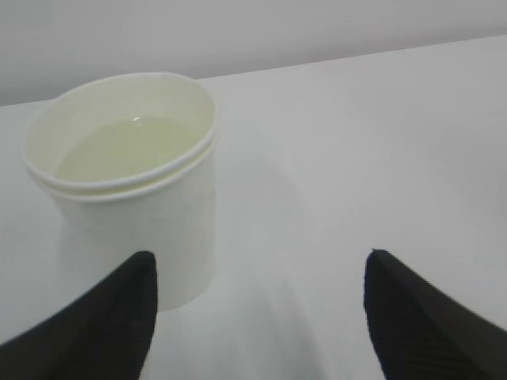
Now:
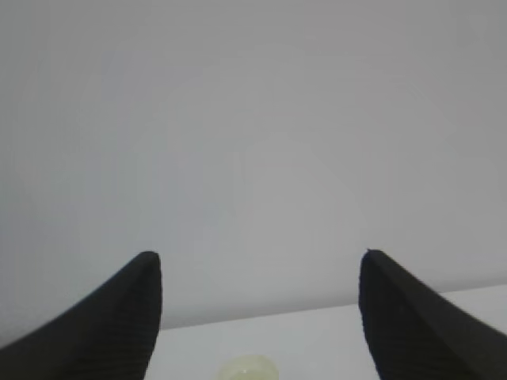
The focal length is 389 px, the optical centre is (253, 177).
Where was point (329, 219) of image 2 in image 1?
out of view
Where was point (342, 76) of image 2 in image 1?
out of view
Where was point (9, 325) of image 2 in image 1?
out of view
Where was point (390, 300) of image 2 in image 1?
on the gripper
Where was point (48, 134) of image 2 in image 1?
out of view
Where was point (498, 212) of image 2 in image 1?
out of view
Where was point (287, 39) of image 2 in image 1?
out of view
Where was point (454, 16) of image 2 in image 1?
out of view
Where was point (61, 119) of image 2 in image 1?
out of view
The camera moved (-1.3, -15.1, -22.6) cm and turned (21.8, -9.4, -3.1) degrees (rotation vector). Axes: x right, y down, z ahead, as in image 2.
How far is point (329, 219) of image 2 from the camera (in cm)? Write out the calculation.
In image 1: out of view, so can't triangulate
Estimated depth ~ 57.2 cm
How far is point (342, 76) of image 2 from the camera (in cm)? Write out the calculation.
In image 1: out of view, so can't triangulate
Estimated depth ~ 49.4 cm
